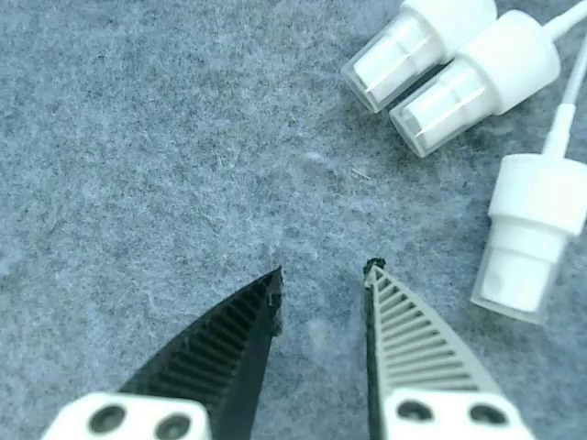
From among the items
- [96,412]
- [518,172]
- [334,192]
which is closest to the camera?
[96,412]

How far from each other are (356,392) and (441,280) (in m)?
0.042

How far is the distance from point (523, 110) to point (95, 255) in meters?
0.147

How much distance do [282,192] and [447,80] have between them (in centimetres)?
5.8

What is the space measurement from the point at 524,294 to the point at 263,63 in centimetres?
10.4

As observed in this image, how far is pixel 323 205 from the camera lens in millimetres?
131

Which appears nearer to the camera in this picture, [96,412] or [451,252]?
[96,412]

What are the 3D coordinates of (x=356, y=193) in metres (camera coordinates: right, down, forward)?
(0.020, -0.008, 0.129)

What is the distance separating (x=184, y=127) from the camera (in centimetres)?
14.4

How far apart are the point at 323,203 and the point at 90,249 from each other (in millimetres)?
86

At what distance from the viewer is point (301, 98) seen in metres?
0.135

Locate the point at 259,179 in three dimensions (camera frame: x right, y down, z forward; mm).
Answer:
(-11, -13, 137)

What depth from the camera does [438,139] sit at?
0.112 meters

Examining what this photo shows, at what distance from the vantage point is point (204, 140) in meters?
0.142

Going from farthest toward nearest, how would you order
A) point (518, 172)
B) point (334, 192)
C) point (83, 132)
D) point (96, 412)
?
point (83, 132)
point (334, 192)
point (518, 172)
point (96, 412)

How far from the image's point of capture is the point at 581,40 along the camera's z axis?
4.62 inches

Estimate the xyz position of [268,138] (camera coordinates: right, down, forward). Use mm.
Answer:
(-8, -27, 137)

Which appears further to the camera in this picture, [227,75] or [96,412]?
[227,75]

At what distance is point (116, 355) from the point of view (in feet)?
0.473

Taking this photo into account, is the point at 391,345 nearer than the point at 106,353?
Yes

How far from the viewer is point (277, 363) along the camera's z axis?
5.14 inches

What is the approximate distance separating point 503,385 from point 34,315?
0.159 m

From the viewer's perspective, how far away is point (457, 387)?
78 mm
